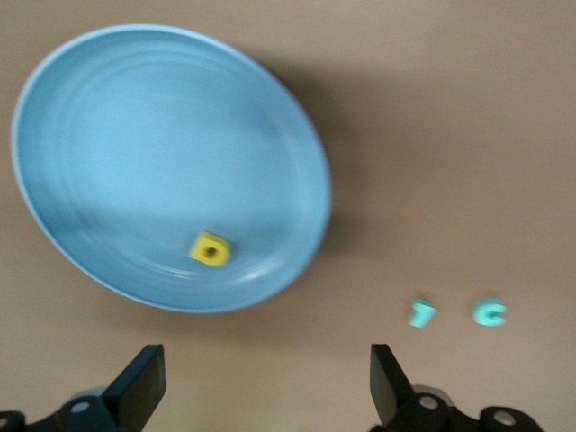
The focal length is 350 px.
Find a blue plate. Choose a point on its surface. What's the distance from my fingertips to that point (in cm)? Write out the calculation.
Where the fingertips would meet: at (268, 351), depth ≈ 16.4 cm
Blue plate: at (109, 136), depth ≈ 22.6 cm
Forward = object depth − fingertip depth = 22.6 − 16.4 = 6.2 cm
Right of the fingertips ≈ -10.8 cm
Down from the fingertips ≈ -11.7 cm
Total distance = √(forward² + right² + down²) = √(6.2² + (-10.8)² + (-11.7)²) = 17.1 cm
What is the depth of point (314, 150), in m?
0.208
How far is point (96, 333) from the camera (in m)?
0.326
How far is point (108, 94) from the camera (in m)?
0.212
